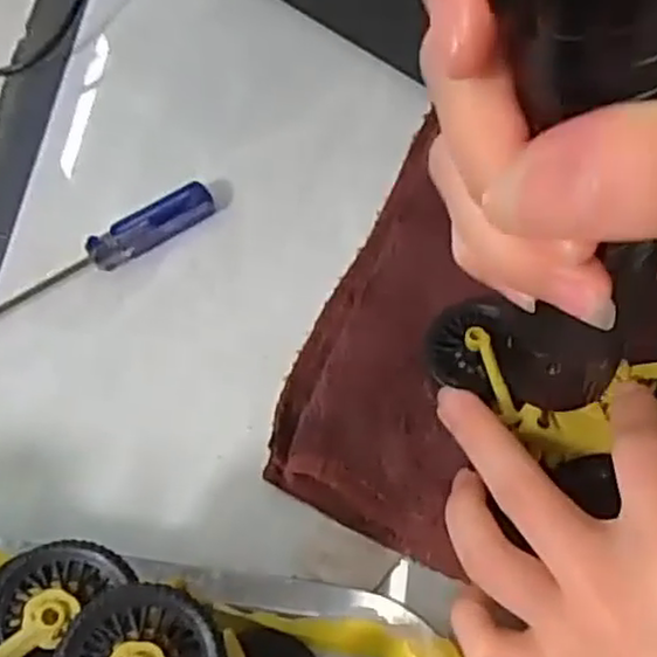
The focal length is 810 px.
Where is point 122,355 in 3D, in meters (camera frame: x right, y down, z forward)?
(-0.078, 0.012, 0.322)

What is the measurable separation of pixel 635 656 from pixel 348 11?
298mm

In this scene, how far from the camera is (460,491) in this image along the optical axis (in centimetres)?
25.5

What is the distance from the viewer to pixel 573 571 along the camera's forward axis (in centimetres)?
22.3

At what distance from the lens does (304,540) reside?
274 millimetres

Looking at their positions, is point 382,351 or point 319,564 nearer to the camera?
point 319,564

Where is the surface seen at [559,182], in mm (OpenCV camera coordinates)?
(36, -22, 128)

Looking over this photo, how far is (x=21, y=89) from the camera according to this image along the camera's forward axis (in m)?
0.395

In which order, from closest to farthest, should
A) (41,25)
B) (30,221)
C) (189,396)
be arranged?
1. (189,396)
2. (30,221)
3. (41,25)

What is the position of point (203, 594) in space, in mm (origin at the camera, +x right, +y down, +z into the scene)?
(-39, 83, 248)

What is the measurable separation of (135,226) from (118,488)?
0.107 meters

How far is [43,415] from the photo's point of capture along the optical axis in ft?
1.026

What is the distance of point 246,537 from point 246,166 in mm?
166

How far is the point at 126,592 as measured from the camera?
19.6 centimetres

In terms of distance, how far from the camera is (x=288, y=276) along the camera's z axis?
33.1 centimetres

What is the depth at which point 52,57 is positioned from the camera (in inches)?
15.80

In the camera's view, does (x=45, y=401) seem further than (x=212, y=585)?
Yes

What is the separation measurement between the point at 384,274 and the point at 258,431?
76mm

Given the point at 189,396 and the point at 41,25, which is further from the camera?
the point at 41,25

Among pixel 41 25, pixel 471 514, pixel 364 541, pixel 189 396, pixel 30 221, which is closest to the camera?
pixel 471 514

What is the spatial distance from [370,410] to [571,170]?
0.536 feet

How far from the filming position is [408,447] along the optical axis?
276mm

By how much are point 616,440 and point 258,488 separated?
12.6cm
